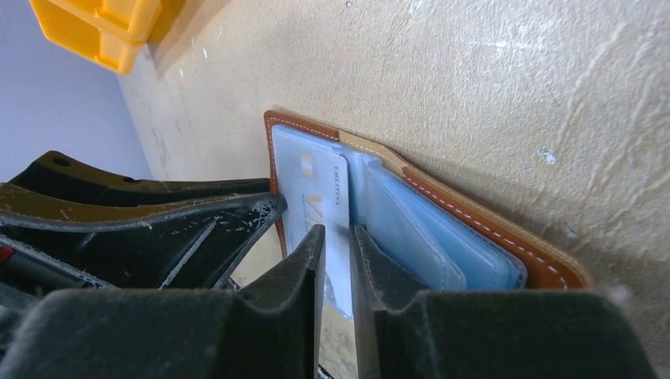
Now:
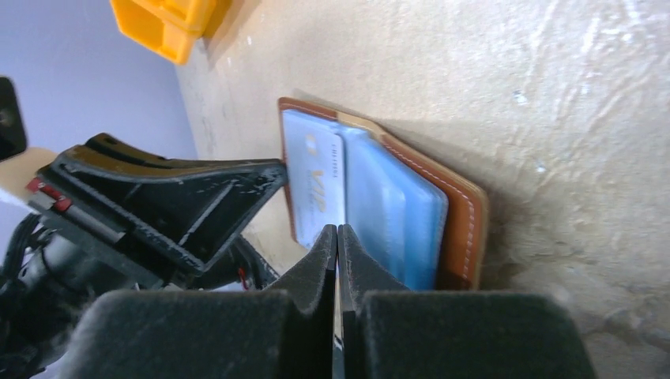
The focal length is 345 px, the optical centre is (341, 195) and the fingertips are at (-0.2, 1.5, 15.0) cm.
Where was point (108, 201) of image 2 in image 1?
[50, 260]
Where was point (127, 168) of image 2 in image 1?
[76, 212]
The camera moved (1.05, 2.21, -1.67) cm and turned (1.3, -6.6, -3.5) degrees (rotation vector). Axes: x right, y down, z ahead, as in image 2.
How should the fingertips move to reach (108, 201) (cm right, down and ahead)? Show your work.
Same point in image 1: (50, 260)
Lens distortion: small
Corrected for the turn = (50, 260) rotated by (-1.3, 6.6, 3.5) degrees = (108, 247)
Parallax in y = 247 - 201 = 46 px
Pixels from centre = 247 - 195 = 52 px
Depth = (focal length · move down - pixels from centre · move ahead) / parallax = (345 · 2.21 - 52 · (-1.67)) / 46 = (762.45 - (-86.84)) / 46 = 849.29 / 46 = 18.5 cm
Right of the camera ≈ -12.7 cm
Down from the camera ≈ 0.3 cm
From the fingertips = (right, down, depth) - fingertips = (-12.7, 0.3, 18.5) - (-0.2, 1.5, 15.0) = (-12.5, -1.2, 3.5) cm
Between the fingers? no
